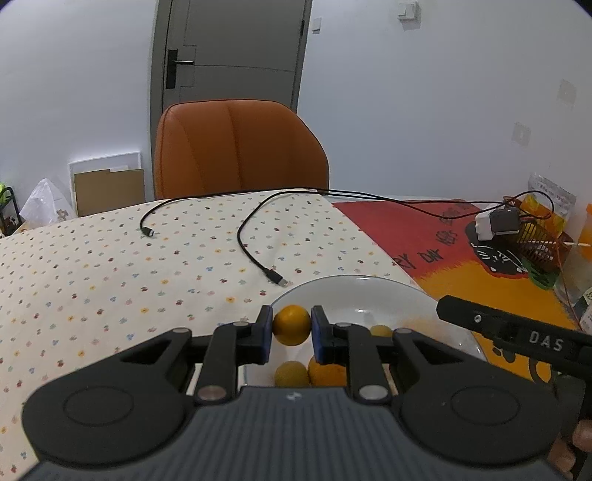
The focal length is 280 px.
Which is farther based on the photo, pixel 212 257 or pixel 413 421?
pixel 212 257

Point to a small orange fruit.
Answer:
[291,325]

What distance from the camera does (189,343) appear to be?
0.290ft

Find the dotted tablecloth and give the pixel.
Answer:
(111, 266)

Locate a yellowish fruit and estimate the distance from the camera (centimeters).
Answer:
(291, 374), 18.0 centimeters

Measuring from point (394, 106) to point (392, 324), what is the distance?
3.146 ft

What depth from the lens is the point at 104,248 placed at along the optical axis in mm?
309

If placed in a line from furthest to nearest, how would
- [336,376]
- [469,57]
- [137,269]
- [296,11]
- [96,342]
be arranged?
[296,11]
[469,57]
[137,269]
[96,342]
[336,376]

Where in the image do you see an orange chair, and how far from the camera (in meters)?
(237, 148), 0.623 meters

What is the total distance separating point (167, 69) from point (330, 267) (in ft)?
4.796

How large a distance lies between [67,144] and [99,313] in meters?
1.521

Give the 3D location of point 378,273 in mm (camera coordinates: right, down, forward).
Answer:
(109, 34, 339)

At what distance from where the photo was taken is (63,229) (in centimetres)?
32.7

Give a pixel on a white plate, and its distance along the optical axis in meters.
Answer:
(355, 292), 0.263 meters

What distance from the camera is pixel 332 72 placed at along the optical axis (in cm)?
120.6

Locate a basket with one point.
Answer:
(537, 241)

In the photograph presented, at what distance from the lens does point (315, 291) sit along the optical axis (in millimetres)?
250

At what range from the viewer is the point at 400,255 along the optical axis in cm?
39.1

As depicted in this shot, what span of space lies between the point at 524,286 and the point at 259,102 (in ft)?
2.412

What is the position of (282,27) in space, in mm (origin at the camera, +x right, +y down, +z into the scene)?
(-65, -1294, 1246)

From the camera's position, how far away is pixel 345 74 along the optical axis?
1.125m

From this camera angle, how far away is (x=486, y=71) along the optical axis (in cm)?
52.8

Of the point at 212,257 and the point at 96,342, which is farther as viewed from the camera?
the point at 212,257
